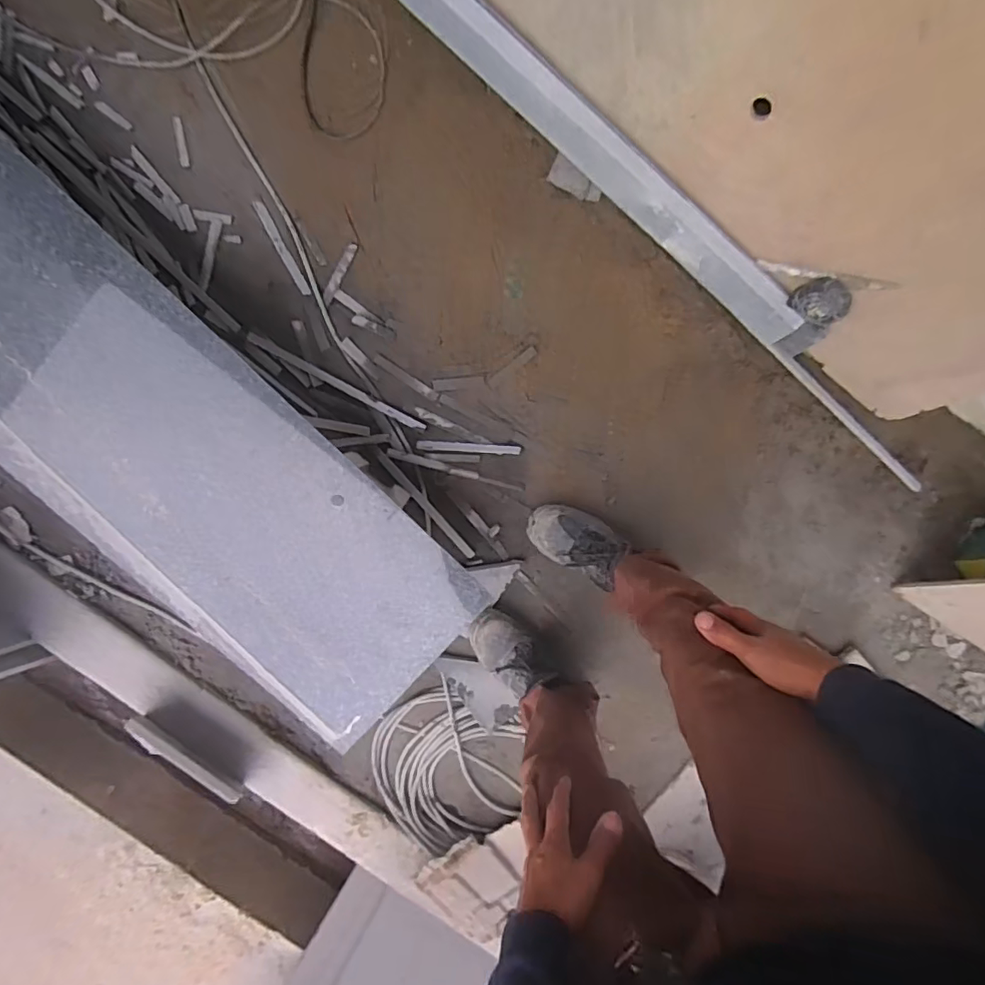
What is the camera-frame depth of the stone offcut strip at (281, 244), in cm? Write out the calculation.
Opposite edges: (255, 201), (308, 296)
Physical size parallel to the image plane ≈ 20.5 cm
Size in pixels = √((308 − 255)² + (296 − 201)²) = 109 px
Focal length ≈ 550 px
Distance from the camera = focal length × physical size / size in pixels = 550 × 20.5 / 109 = 103.4 cm
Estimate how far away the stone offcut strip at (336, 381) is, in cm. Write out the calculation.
Opposite edges: (247, 335), (424, 429)
Physical size parallel to the image plane ≈ 38.9 cm
Size in pixels = √((424 − 247)² + (429 − 335)²) = 200 px
Distance from the camera = focal length × physical size / size in pixels = 550 × 38.9 / 200 = 107.0 cm
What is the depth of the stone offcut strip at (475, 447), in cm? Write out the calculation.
Opposite edges: (416, 445), (522, 451)
Physical size parallel to the image plane ≈ 21.2 cm
Size in pixels = √((522 − 416)² + (451 − 445)²) = 106 px
Distance from the camera = focal length × physical size / size in pixels = 550 × 21.2 / 106 = 110.0 cm
